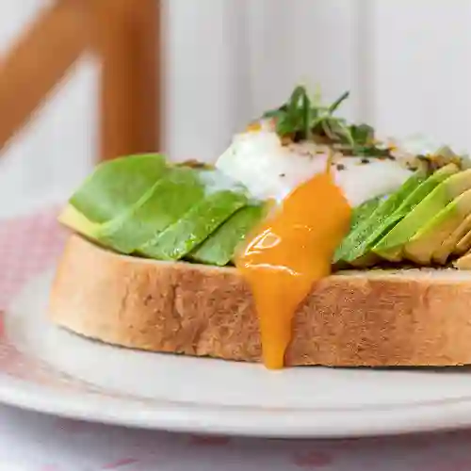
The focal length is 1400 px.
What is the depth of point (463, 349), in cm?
36.2
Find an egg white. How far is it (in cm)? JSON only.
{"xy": [302, 166], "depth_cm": 40.7}
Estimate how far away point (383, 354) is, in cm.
36.9
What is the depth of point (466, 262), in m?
0.372
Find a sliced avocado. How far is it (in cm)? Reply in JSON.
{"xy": [194, 225], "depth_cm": 38.4}
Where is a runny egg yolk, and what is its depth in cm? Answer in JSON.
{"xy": [292, 257], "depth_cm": 36.9}
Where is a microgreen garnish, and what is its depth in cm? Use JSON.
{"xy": [323, 124], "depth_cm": 43.5}
